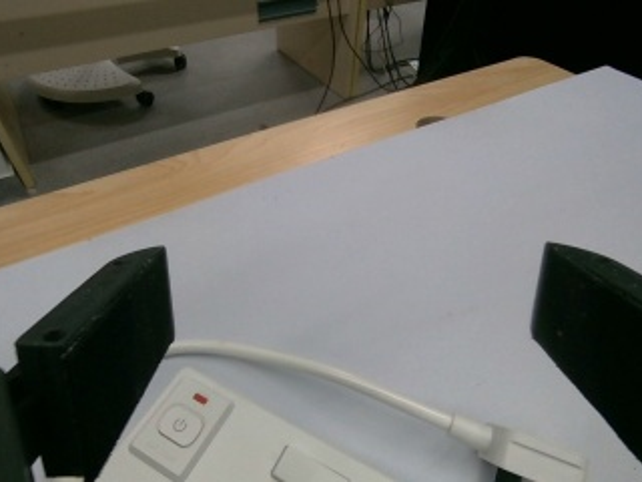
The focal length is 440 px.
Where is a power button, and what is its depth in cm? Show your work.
Pixel: (179, 424)
Opposite edges: (165, 414), (198, 437)
Apparent span = √((198 − 165)² + (437 − 414)²) = 40 px
Physical span ≈ 1.8 cm
Depth = focal length × physical span ÷ apparent span = 440 × 1.8 ÷ 40 = 19.8 cm
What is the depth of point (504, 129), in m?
0.412
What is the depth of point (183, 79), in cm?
179.7
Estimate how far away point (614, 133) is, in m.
0.413
